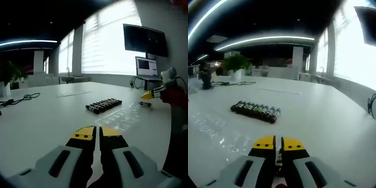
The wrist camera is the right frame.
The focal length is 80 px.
<question>How far is the small bottle at (278, 150) located from pixel (274, 75)?</question>
<answer>They're about 1495mm apart.</answer>
<question>Under 200mm from the camera, the small bottle at (278, 150)?</question>
<answer>Yes</answer>
<question>How far does the white desk at (323, 117) lie from the point of view of this shot?</question>
<answer>264mm from the camera.</answer>
<question>How much distance separates the camera from pixel (221, 141)?</question>
<answer>Pixel (221, 141) sits about 127mm away.</answer>
<question>What's farther from the viewpoint: pixel (274, 75) or pixel (313, 132)?</question>
<answer>Farther: pixel (274, 75)</answer>
